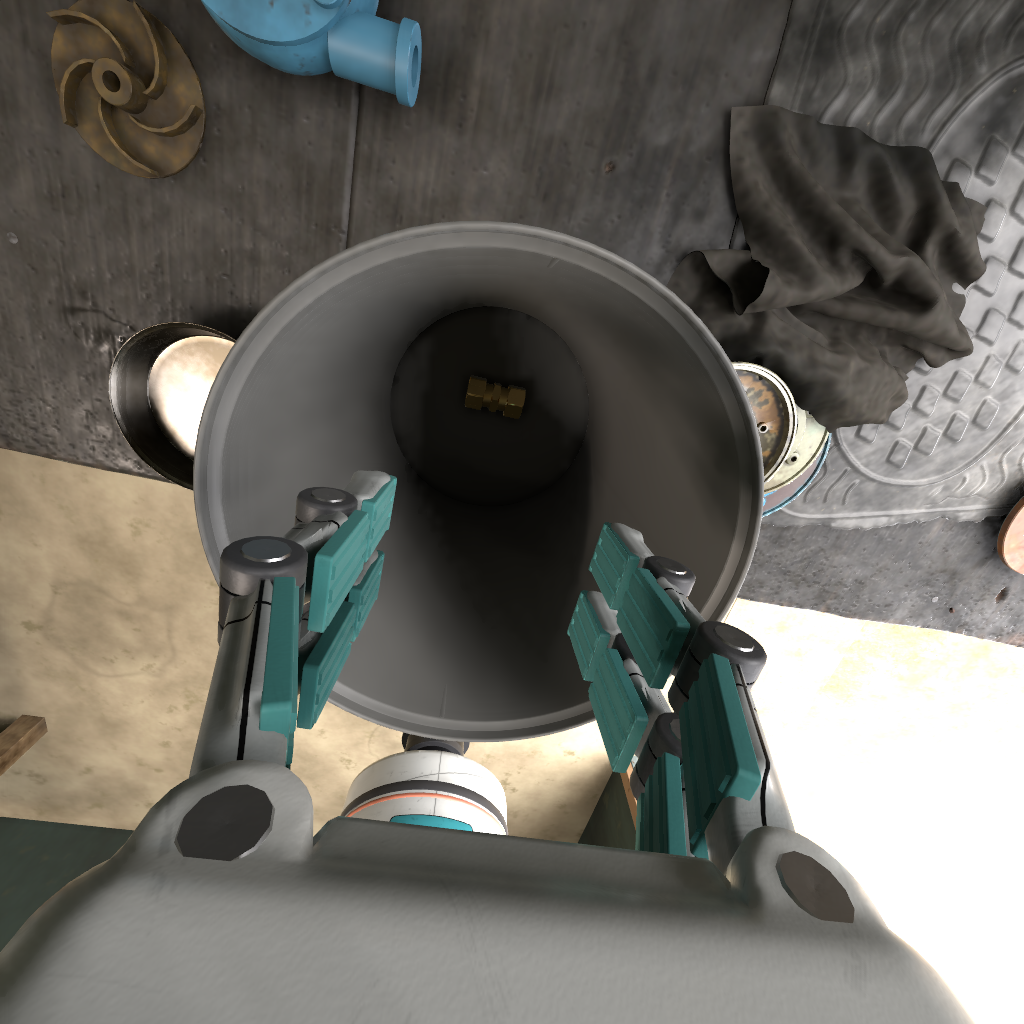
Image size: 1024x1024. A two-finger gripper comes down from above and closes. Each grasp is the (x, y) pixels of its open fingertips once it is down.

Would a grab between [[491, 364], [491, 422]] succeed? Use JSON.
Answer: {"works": false, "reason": "blocked"}

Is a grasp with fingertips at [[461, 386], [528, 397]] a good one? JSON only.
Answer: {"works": true}

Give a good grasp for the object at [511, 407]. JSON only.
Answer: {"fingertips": [[462, 384], [527, 402]]}

